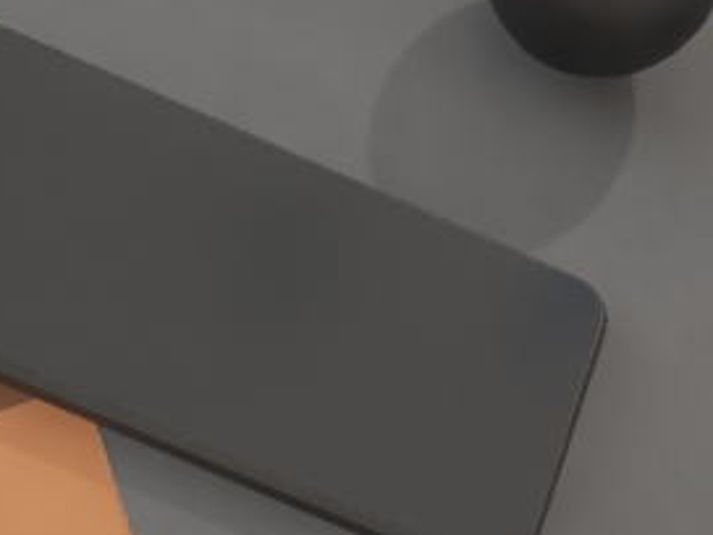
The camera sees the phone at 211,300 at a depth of 25.6cm.
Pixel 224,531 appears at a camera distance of 23.9cm.
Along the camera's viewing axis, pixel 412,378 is 25.5cm out.
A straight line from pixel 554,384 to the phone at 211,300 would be 7.2cm long.
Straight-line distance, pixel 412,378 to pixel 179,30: 10.3cm.
